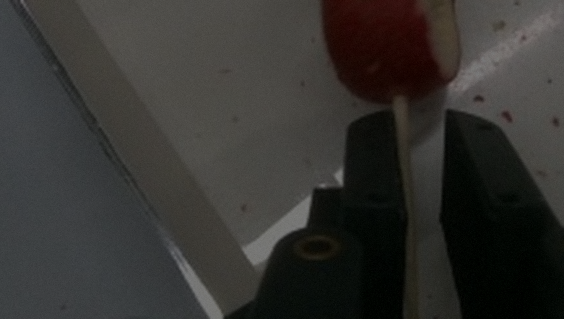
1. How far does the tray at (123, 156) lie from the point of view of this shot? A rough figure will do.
11 cm
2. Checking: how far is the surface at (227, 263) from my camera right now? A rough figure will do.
11 cm
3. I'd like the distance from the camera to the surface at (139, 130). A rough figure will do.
12 cm
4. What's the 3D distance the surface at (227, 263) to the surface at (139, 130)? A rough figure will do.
3 cm
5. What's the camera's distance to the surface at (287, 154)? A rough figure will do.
12 cm
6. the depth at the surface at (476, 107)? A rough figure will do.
12 cm
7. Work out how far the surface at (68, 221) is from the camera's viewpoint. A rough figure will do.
13 cm
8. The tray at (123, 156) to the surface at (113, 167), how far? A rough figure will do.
2 cm
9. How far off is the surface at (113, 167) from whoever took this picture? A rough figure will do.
13 cm
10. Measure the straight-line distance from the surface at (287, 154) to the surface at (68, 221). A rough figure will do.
5 cm
